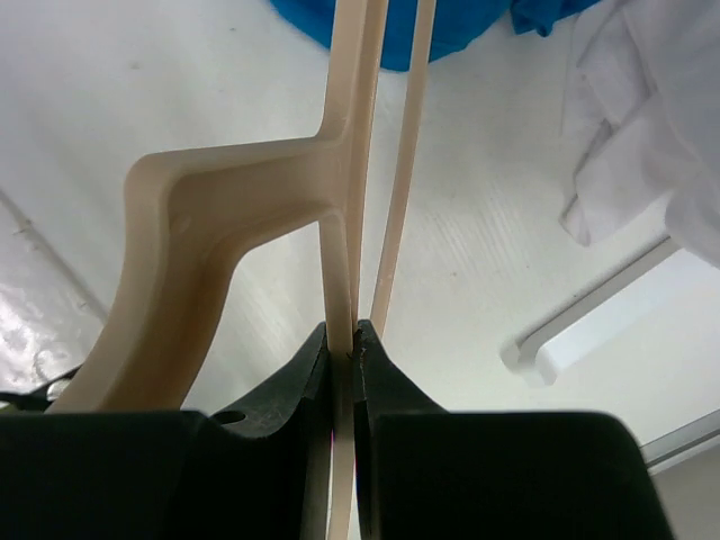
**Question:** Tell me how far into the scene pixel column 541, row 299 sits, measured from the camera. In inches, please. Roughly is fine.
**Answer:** 13 in.

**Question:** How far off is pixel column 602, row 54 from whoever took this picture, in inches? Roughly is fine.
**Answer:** 11 in.

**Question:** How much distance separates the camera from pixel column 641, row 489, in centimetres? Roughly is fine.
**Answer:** 3 cm.

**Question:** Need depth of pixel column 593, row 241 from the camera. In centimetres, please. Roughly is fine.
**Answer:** 31 cm.

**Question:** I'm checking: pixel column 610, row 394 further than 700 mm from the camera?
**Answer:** No.

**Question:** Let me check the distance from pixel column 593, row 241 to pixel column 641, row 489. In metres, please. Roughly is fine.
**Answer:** 0.32 m.

